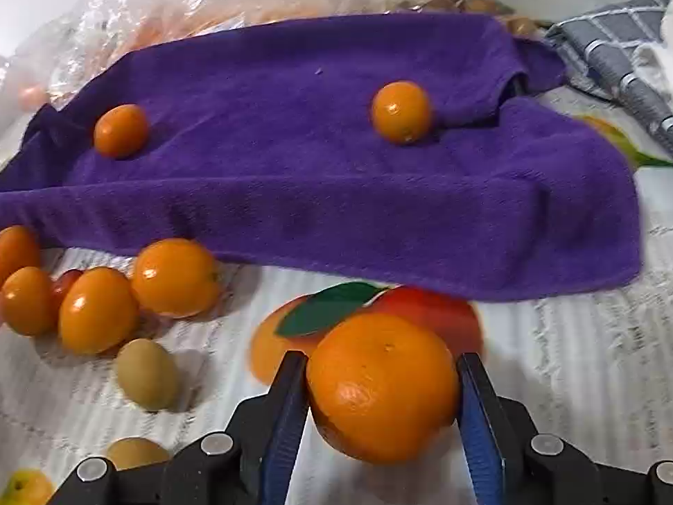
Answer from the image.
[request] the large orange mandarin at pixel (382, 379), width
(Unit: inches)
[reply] 1.4 inches
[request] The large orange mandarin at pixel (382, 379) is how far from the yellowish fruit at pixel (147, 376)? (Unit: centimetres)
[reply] 8.4 centimetres
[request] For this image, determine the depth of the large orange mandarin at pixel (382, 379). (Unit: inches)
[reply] 3.8 inches
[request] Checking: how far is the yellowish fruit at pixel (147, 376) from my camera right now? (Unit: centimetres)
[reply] 12.4 centimetres
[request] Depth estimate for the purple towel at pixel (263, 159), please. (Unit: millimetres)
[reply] 219 millimetres
